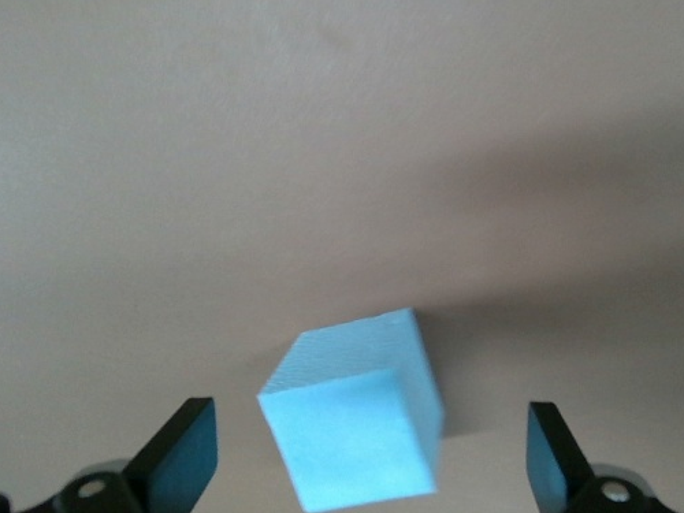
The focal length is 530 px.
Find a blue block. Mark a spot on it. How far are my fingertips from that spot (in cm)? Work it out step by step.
Where the fingertips would meet: pixel (376, 412), depth ≈ 16.4 cm
Blue block: pixel (360, 424), depth ≈ 20.7 cm
Forward = object depth - fingertip depth = 20.7 - 16.4 = 4.3 cm
Right of the fingertips ≈ -0.9 cm
Down from the fingertips ≈ 2.1 cm
Straight-line distance = √(forward² + right² + down²) = √(4.3² + (-0.9)² + 2.1²) = 4.9 cm
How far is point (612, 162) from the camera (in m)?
0.241
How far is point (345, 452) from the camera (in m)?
0.210
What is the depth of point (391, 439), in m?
0.208
